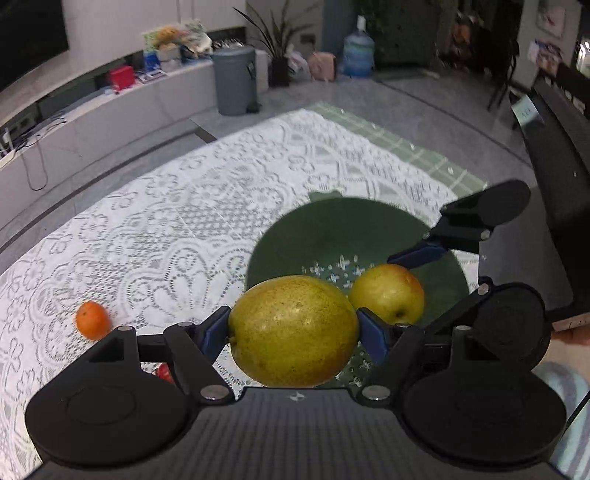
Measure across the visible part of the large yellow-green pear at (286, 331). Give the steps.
True size ~ 6.1 cm
Edge pixels: (230, 335), (358, 328)
Apparent size = sqrt((358 - 230)**2 + (335 - 328)**2) = 128 px
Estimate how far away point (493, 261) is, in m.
0.121
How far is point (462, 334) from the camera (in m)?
0.082
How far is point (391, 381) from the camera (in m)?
0.065
